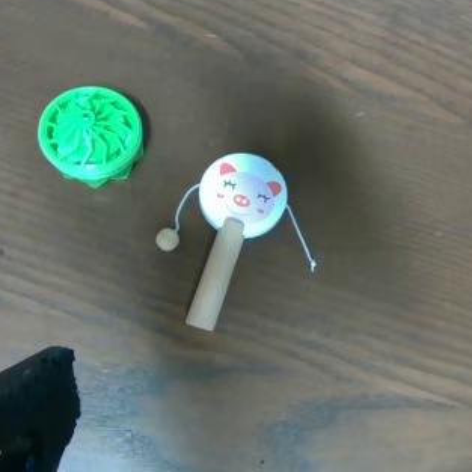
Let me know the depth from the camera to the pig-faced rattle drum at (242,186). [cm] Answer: 27.9 centimeters
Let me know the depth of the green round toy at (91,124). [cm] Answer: 25.3 centimeters
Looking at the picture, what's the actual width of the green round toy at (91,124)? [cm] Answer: 5.4 centimeters
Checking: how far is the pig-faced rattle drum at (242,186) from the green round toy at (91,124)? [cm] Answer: 8.5 centimeters
